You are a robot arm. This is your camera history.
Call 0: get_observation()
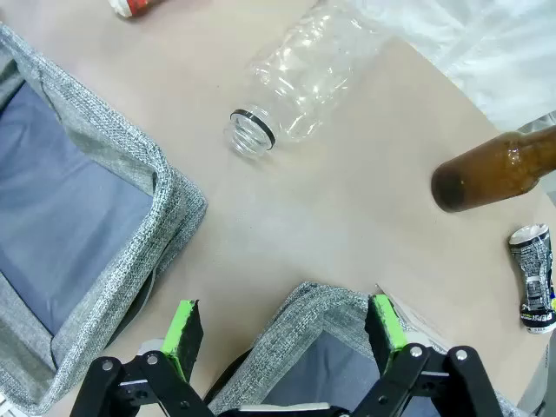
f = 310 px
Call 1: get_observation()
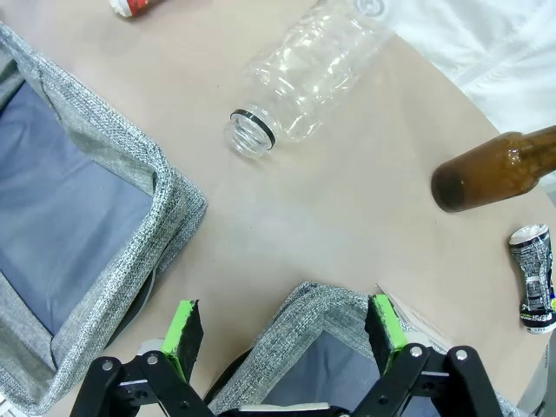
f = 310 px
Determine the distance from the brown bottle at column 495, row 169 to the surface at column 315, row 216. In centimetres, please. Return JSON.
{"value_cm": 16.3}

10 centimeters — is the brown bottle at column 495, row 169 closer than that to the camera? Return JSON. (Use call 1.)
{"value": false}

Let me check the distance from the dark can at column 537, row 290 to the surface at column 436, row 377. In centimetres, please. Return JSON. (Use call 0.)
{"value_cm": 32.0}

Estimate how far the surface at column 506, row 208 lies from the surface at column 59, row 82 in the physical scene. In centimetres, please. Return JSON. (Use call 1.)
{"value_cm": 46.3}

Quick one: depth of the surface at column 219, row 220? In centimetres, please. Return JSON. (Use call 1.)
{"value_cm": 26.4}

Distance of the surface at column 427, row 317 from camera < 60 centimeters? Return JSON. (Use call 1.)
{"value": true}

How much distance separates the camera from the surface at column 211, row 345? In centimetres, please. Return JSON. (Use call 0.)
{"value_cm": 24.7}

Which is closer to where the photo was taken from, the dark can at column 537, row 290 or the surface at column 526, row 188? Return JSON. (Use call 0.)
{"value": "surface at column 526, row 188"}

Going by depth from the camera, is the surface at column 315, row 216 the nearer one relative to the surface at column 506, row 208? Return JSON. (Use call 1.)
{"value": true}

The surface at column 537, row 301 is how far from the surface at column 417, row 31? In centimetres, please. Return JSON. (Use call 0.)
{"value_cm": 37.7}

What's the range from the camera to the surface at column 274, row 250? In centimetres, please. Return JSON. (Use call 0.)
{"value_cm": 26.8}

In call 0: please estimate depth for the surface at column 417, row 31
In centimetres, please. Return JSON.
{"value_cm": 34.1}

